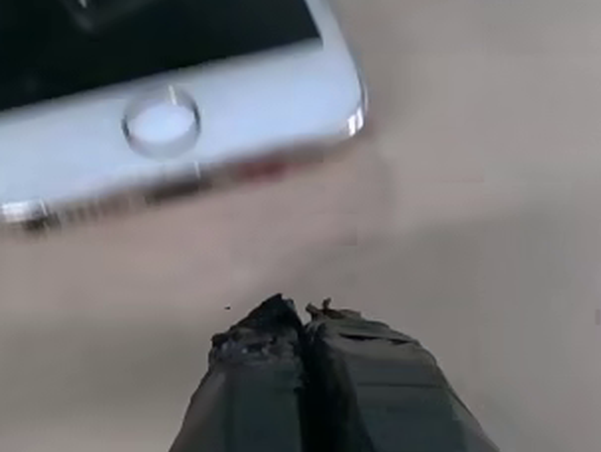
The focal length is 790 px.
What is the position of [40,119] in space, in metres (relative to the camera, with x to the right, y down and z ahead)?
(-0.041, -0.017, 0.120)

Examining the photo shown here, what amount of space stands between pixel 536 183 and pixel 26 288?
0.258 ft

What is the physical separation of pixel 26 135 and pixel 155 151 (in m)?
0.020

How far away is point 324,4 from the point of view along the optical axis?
0.134m

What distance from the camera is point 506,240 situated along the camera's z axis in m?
0.119

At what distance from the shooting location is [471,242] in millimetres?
119

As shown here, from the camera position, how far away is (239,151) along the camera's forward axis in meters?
0.120

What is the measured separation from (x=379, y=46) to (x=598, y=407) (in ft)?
0.219

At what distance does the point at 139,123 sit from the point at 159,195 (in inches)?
0.45

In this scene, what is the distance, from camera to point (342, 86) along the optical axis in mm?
127

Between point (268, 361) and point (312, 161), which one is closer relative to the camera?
point (268, 361)

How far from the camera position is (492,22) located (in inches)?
5.49

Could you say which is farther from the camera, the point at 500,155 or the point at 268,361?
the point at 500,155

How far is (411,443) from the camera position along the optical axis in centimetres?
6.5

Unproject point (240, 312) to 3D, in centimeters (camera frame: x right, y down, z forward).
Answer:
(-0.9, 1.2, 11.2)

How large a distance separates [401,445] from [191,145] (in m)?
0.068

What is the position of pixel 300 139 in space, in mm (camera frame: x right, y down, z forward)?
(0, -13, 123)

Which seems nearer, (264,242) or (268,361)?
(268,361)

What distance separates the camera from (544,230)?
12.0cm

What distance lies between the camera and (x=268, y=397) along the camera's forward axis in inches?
2.81

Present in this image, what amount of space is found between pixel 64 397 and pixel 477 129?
0.248ft
